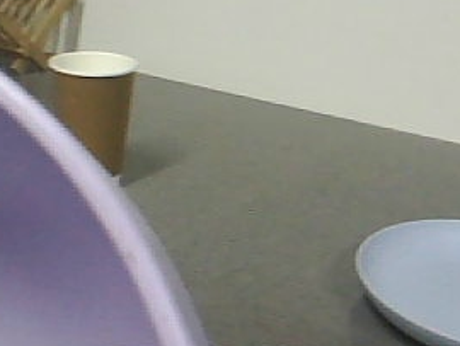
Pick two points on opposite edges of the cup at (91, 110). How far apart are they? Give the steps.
Actual size ≈ 7.3 cm
Opposite edges: (56, 106), (128, 116)
Size in pixels = sqrt((128 - 56)^2 + (116 - 106)^2) = 73 px
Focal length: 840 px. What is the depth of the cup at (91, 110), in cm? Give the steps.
Distance = focal length * actual size / size in pixels = 840 * 7.3 / 73 = 84.0 cm
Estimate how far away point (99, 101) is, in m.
0.83
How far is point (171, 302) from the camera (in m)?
0.09
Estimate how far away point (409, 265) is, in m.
0.75
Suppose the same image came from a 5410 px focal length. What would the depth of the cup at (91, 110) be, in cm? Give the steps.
Distance = focal length * actual size / size in pixels = 5410 * 7.3 / 73 = 541.0 cm
